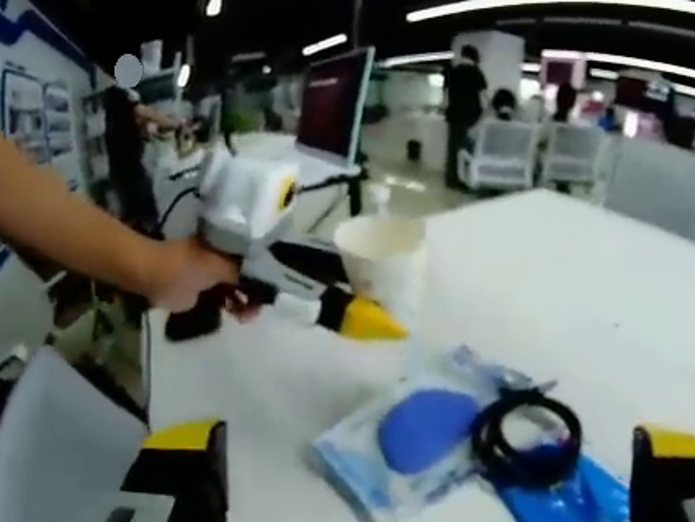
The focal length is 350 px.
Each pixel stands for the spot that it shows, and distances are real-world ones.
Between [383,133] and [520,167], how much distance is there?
2.90 metres

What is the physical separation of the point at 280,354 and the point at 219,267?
0.20 metres

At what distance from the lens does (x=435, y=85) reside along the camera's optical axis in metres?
4.59

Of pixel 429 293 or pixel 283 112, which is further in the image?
pixel 283 112

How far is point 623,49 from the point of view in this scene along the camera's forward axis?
3324 millimetres

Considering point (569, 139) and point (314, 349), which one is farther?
point (569, 139)

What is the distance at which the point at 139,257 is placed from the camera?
246 millimetres

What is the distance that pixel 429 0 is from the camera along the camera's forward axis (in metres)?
4.04

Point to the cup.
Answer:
(380, 262)

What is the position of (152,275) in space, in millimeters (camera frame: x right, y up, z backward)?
(-159, -10, -249)

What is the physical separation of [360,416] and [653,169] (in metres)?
1.23

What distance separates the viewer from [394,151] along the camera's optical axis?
482.9 cm

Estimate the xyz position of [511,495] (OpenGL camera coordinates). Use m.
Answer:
(0.124, -0.195, -0.215)

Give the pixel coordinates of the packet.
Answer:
(409, 442)

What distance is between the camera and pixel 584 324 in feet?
1.30

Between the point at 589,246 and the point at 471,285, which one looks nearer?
the point at 471,285

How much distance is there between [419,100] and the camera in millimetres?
4735

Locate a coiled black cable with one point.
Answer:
(527, 437)

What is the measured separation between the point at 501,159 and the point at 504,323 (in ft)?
7.62

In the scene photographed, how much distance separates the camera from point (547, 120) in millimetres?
2281
